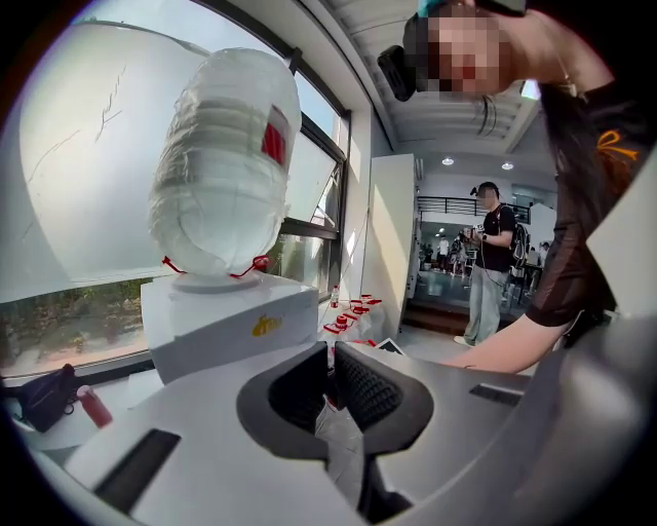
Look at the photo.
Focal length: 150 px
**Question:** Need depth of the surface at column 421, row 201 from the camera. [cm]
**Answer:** ~561.6 cm

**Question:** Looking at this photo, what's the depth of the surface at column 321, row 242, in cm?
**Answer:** ~159.0 cm

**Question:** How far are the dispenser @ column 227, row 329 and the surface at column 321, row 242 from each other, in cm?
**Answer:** ~146.9 cm

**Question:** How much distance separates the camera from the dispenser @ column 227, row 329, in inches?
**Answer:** ~6.0 in

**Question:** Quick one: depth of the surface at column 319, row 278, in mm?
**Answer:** ~1676 mm

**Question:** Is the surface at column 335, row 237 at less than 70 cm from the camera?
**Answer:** no

